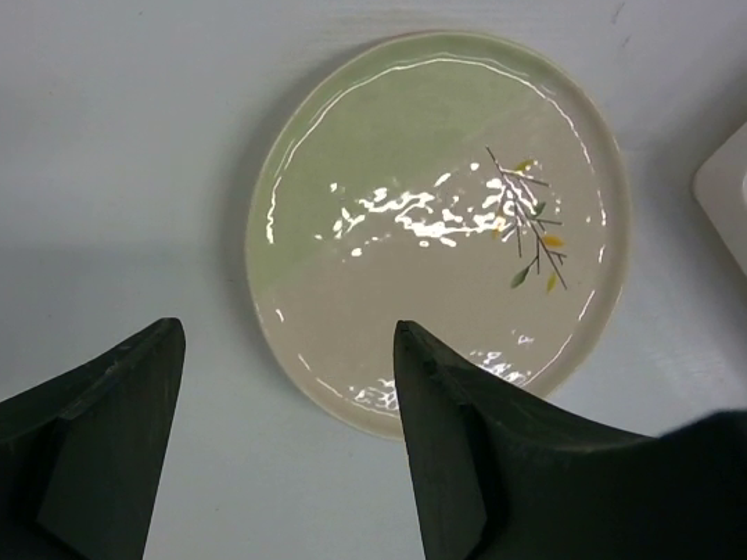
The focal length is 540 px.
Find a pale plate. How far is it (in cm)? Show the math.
Pixel: (440, 189)
Edge pixels: (249, 281), (622, 170)
Size in the image = sqrt((622 - 249)**2 + (281 - 170)**2) = 389 px
Physical size ~ 20.7 cm
Distance = focal length * physical size / size in the image = 540 * 20.7 / 389 = 28.7 cm
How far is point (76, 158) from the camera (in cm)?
25.5
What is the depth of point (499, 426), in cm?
7.5
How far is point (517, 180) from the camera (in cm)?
28.0
